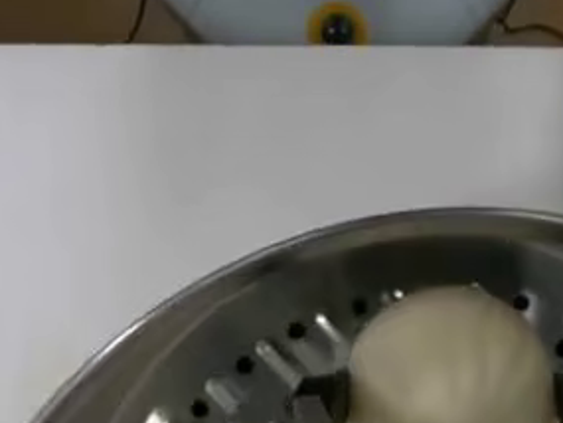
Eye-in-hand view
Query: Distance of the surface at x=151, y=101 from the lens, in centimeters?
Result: The depth is 40.6 centimeters.
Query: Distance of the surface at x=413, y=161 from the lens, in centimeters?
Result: The depth is 38.8 centimeters.
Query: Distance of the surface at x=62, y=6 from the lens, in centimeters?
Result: The depth is 120.1 centimeters.
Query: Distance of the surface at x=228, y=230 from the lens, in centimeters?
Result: The depth is 39.7 centimeters.
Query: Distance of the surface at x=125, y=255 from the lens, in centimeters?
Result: The depth is 40.3 centimeters.
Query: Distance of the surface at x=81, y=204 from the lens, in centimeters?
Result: The depth is 40.7 centimeters.
